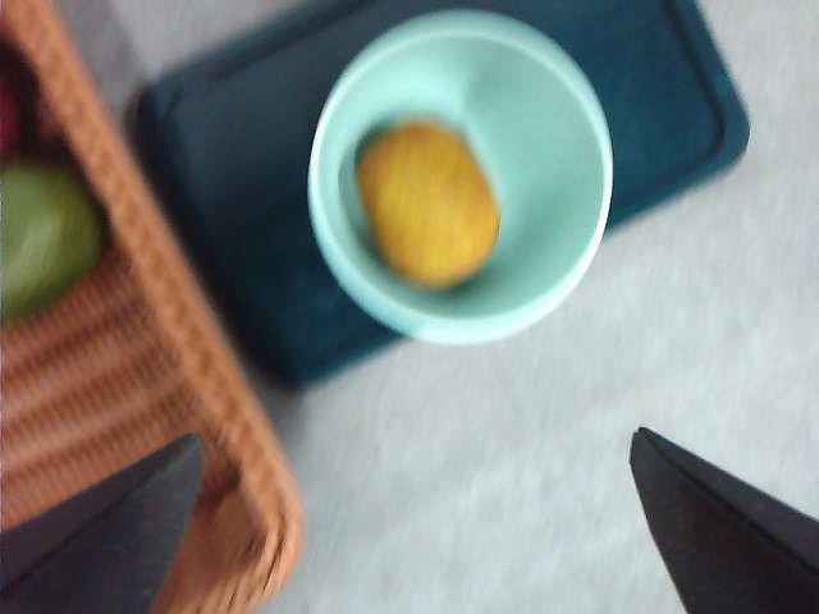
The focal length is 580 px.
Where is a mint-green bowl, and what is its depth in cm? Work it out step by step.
Position in the image: (550, 128)
Opposite edges: (311, 152), (609, 202)
Span in pixels = √((609 - 311)² + (202 - 152)²) = 302 px
Real span ≈ 12.2 cm
Depth = focal length · real span / span in pixels = 580 · 12.2 / 302 = 23.4 cm
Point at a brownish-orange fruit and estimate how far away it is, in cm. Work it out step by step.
Position in the image: (429, 204)
Opposite edges: (400, 126), (458, 281)
Span in pixels = √((458 - 400)² + (281 - 126)²) = 165 px
Real span ≈ 7.2 cm
Depth = focal length · real span / span in pixels = 580 · 7.2 / 165 = 25.3 cm
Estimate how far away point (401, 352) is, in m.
0.293
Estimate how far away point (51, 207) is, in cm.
23.0
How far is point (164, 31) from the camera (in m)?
0.284
